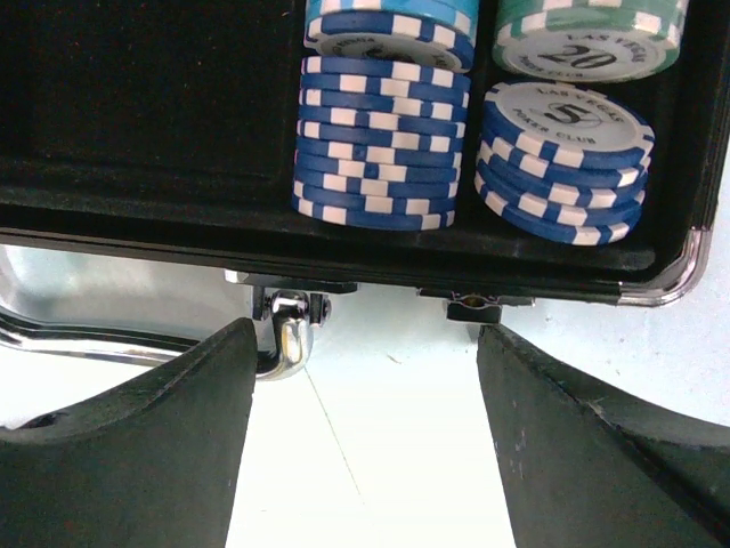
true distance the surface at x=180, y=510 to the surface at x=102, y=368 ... 9.3 centimeters.
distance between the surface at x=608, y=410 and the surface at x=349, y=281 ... 5.9 centimeters.
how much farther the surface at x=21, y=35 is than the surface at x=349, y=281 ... 2.2 centimeters.
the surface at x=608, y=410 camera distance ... 8.0 centimeters.
